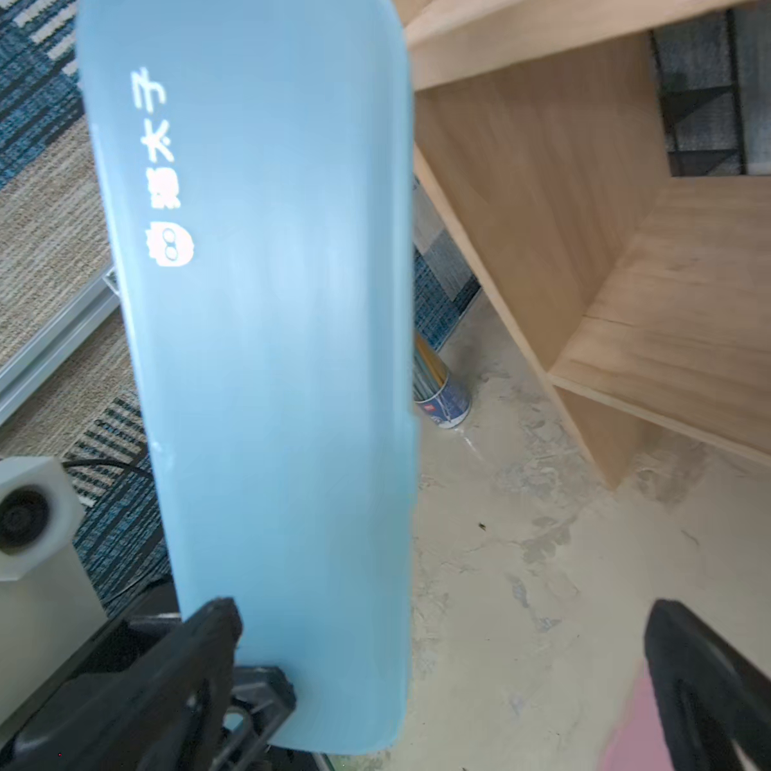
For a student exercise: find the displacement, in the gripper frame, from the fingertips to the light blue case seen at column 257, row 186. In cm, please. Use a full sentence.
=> In the end effector's own frame, reaching the light blue case takes a move of 4.3 centimeters to the left, 8.1 centimeters up and 4.6 centimeters forward.
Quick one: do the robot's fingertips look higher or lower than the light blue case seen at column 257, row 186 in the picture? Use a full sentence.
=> In the picture, the robot's fingertips appear lower than the light blue case seen at column 257, row 186.
